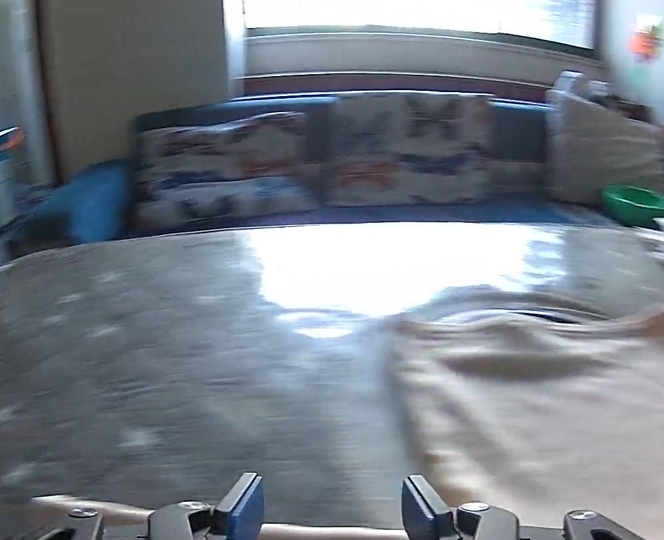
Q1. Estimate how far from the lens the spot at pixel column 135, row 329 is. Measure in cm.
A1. approx. 40.8 centimeters

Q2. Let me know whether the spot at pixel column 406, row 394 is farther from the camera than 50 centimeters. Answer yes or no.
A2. no

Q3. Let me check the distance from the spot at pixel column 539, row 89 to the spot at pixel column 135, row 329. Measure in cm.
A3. approx. 243.4 centimeters

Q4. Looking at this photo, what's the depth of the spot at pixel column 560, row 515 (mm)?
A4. approx. 219 millimeters

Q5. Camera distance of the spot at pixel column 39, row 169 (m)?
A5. approx. 3.328 meters

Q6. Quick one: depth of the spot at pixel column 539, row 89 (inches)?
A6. approx. 89.3 inches

